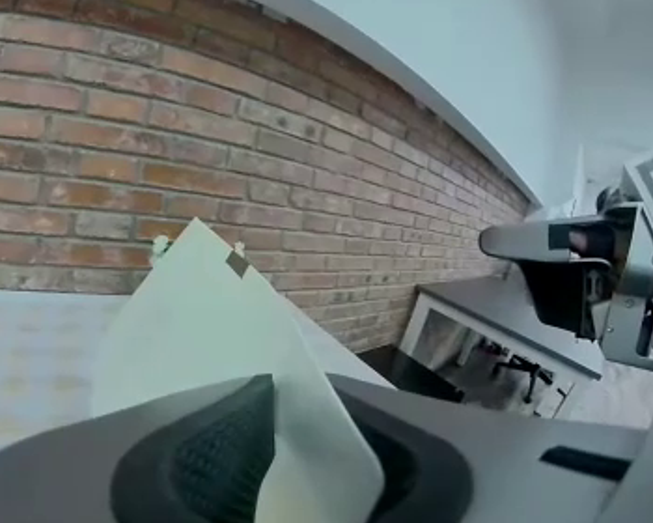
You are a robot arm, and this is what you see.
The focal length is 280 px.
Input: Find out if the spot at pixel column 161, row 165 is farther than 200 mm from the camera
(yes/no)
Output: yes
Input: Find out if the spot at pixel column 303, row 260 is farther than 1000 mm from the camera
(yes/no)
Output: no
Input: Find out if the spot at pixel column 504, row 55 is farther than 400 mm from the camera
(yes/no)
Output: yes
Input: Find out if the spot at pixel column 77, row 62 is farther than 160 mm from the camera
(yes/no)
Output: yes
Input: Find out if the spot at pixel column 415, row 273 is farther than 700 mm from the camera
(yes/no)
Output: yes
Input: Find out if the spot at pixel column 256, row 249 is farther than 1000 mm from the camera
(yes/no)
Output: no
Input: the depth at the spot at pixel column 137, row 36?
Output: around 358 mm
